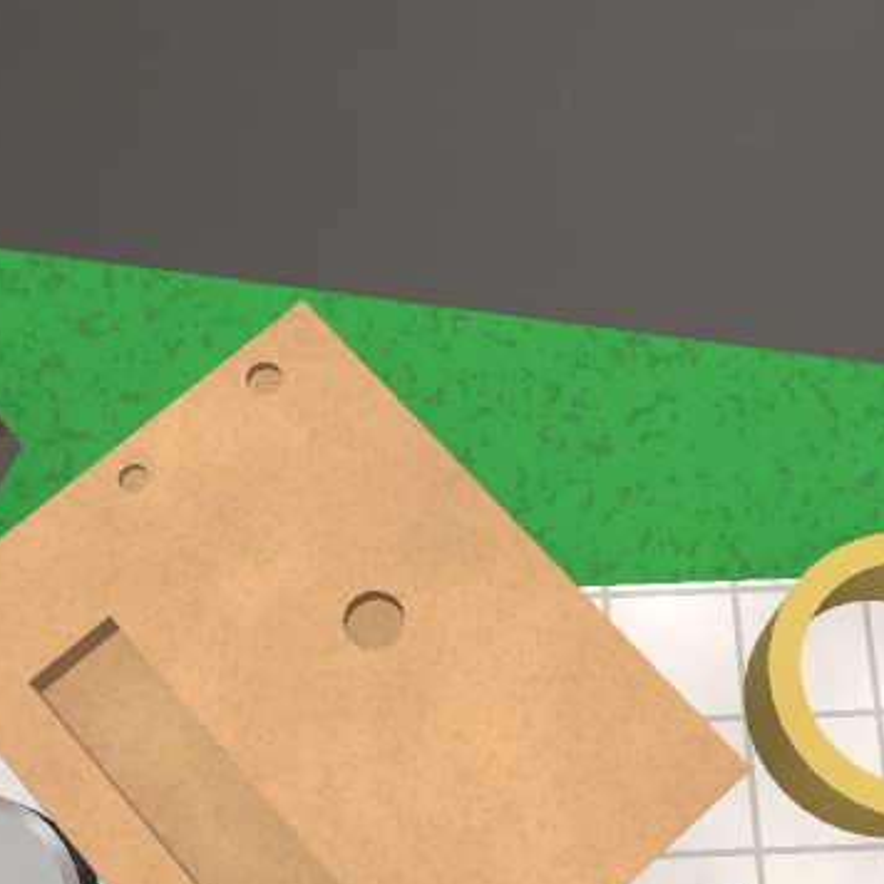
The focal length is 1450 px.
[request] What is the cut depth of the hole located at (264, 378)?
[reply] Roughly 6mm
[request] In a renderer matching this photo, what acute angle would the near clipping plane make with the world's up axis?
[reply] Roughly 68°
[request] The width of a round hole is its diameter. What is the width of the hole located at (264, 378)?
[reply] Roughly 12mm
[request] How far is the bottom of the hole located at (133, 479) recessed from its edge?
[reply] Roughly 5mm
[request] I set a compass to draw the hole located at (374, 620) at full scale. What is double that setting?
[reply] Roughly 20mm
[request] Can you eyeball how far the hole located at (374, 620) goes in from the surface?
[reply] Roughly 11mm
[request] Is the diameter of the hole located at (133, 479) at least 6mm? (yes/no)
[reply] Yes
